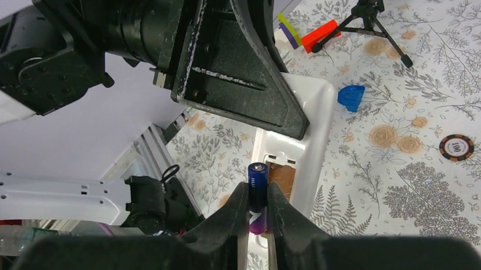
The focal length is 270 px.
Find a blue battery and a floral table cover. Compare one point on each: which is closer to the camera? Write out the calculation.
Blue battery: at (257, 169), depth ~ 14.2 cm
Floral table cover: at (397, 191), depth ~ 39.4 cm
Depths: 14.2 < 39.4
Closer: blue battery
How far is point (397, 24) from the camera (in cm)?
49.4
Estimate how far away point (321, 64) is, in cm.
54.4
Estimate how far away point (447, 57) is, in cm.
42.9
